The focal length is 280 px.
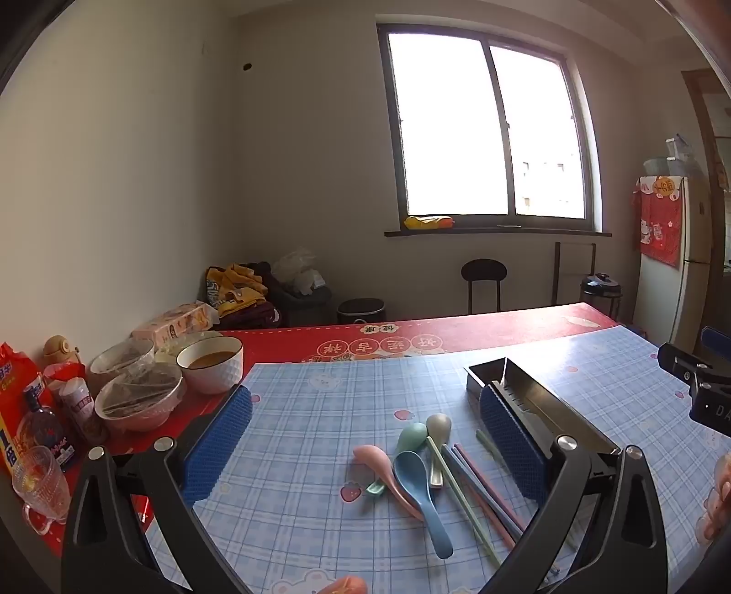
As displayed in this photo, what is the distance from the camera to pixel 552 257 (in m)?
1.400

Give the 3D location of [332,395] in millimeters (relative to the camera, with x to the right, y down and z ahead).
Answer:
(-54, 161, 471)

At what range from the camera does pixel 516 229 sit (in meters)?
1.363

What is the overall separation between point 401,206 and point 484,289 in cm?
63.1

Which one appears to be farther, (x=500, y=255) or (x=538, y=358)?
(x=500, y=255)

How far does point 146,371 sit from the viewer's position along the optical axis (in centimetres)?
40.7

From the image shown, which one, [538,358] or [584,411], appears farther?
[538,358]

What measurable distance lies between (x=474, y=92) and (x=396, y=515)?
193.1 cm

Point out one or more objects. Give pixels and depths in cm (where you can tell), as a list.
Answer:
- window (489,128)
- white bowl (212,365)
- table (319,411): 43.2 cm

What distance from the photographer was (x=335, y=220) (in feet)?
4.576

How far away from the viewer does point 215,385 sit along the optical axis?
0.464 m

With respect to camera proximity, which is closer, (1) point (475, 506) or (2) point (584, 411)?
(1) point (475, 506)

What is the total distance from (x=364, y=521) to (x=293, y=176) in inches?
57.71

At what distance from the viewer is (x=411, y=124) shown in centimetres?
134.9

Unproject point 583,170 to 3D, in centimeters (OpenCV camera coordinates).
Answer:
(151.7, -91.7, 132.6)

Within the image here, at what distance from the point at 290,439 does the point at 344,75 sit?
1.661 m

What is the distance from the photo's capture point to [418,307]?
1503 mm

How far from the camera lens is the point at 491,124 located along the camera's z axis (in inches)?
51.81
